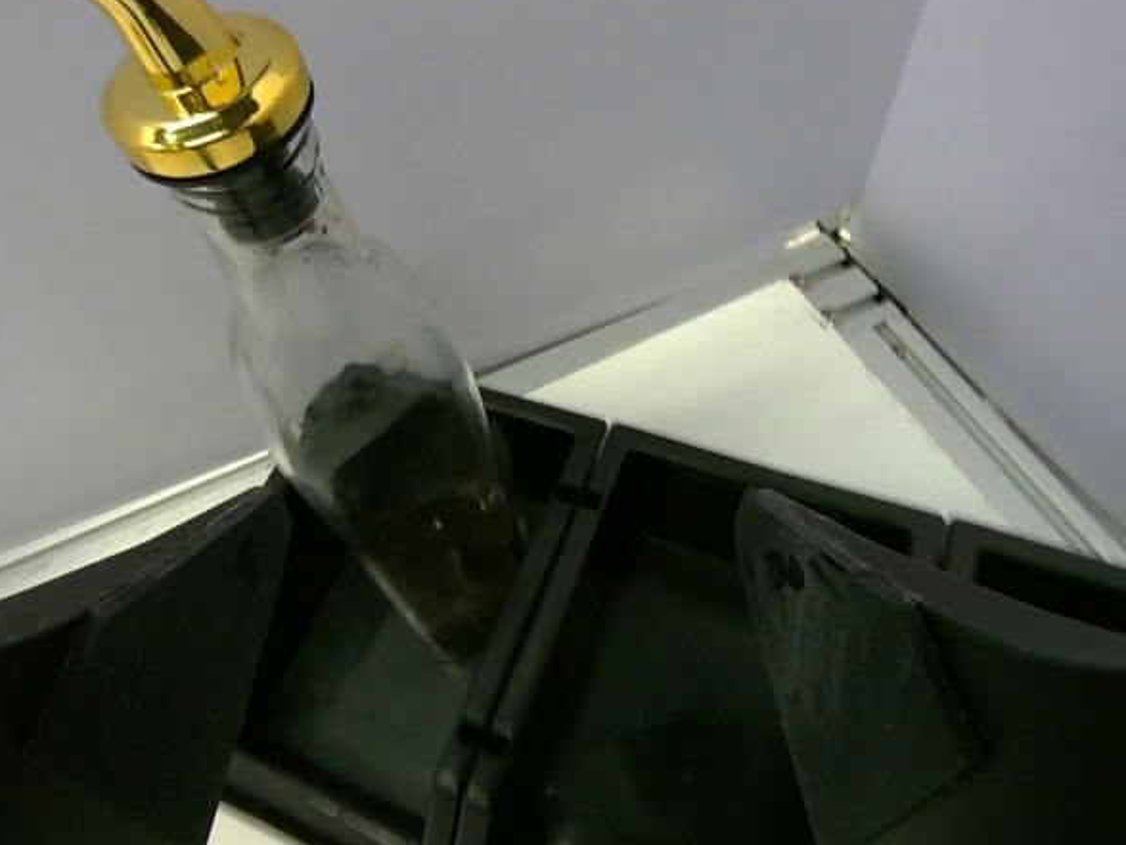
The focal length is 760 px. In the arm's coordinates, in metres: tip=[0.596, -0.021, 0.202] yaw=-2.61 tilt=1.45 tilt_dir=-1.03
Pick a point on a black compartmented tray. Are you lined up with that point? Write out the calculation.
Black compartmented tray: at (362, 736)
Spot straight below the gripper: (563, 683)
Gap right in the image ≈ -0.087 m
Gap up in the image ≈ -0.007 m
Image right, in the arm's axes = (cos(yaw), sin(yaw)) = (cos(-2.61), sin(-2.61)) = (-0.862, -0.507)
Image up, in the arm's axes = (-sin(yaw), cos(yaw)) = (0.507, -0.862)
Move = gap right × image right + gap up × image up = -0.087 × (-0.862, -0.507) + (-0.007) × (0.507, -0.862) = (0.071, 0.050) m
Target = tip + move = (0.596, -0.021) + (0.071, 0.050) = (0.667, 0.029) m
Length of the move = √(0.071² + 0.050²) = 0.087 m
Lined up (within 0.02 m)? 0.087 ≥ 0.02, so no
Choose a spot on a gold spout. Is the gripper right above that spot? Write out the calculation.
Gold spout: at (213, 87)
Spot straight below the gripper: (563, 683)
Gap right in the image ≈ -0.034 m
Gap up in the image ≈ 0.036 m
Image right, in the arm's axes = (cos(yaw), sin(yaw)) = (cos(-2.61), sin(-2.61)) = (-0.862, -0.507)
Image up, in the arm's axes = (-sin(yaw), cos(yaw)) = (0.507, -0.862)
Move = gap right × image right + gap up × image up = -0.034 × (-0.862, -0.507) + 0.036 × (0.507, -0.862) = (0.048, -0.014) m
Target = tip + move = (0.596, -0.021) + (0.048, -0.014) = (0.644, -0.035) m
Length of the move = √(0.048² + (-0.014)²) = 0.050 m
Lined up (within 0.02 m)? 0.050 ≥ 0.02, so no
